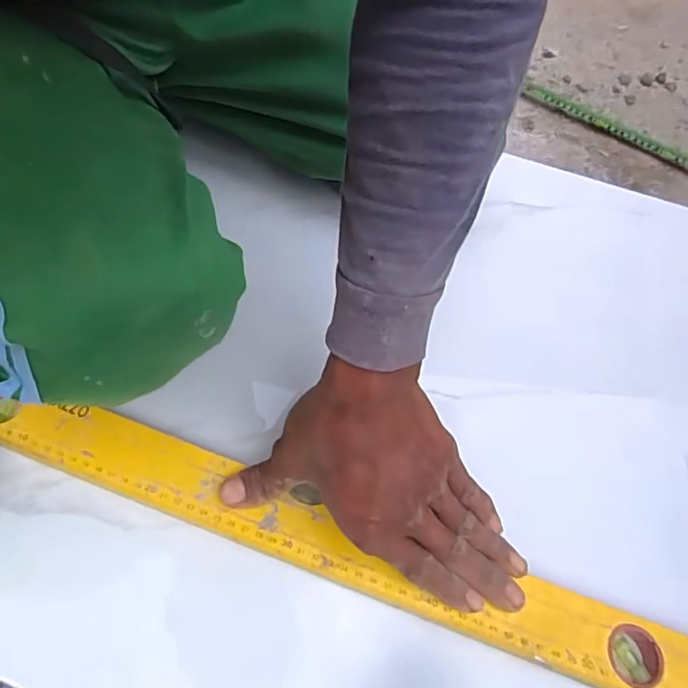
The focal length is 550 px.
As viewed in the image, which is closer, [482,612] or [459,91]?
[459,91]

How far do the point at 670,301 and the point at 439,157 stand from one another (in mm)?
431

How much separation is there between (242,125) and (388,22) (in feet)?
0.92

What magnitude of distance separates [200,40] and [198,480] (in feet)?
1.18

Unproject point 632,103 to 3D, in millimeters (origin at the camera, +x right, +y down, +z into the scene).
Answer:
(454, -383, 869)

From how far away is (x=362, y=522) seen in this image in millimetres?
330

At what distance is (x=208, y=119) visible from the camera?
477 millimetres

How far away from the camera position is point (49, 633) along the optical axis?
34.8cm

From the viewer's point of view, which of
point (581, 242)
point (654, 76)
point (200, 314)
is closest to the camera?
point (200, 314)

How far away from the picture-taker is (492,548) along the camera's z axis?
37.6cm

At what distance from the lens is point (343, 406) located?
0.29 metres

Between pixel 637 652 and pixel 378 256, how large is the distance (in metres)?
0.32

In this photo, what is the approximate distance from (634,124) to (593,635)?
75.6cm

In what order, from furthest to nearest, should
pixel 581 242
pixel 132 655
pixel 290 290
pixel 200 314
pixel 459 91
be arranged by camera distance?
pixel 581 242, pixel 290 290, pixel 132 655, pixel 200 314, pixel 459 91

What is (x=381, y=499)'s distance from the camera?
0.33m

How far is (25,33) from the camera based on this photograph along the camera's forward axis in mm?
289

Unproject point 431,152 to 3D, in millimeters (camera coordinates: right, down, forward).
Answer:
(39, -88, 247)

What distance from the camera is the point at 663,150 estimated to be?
793 millimetres

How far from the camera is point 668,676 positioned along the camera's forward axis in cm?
37.1

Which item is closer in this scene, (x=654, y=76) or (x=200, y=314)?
(x=200, y=314)

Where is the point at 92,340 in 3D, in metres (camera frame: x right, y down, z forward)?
(-0.117, -0.002, 0.247)

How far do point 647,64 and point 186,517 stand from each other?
1.03 meters
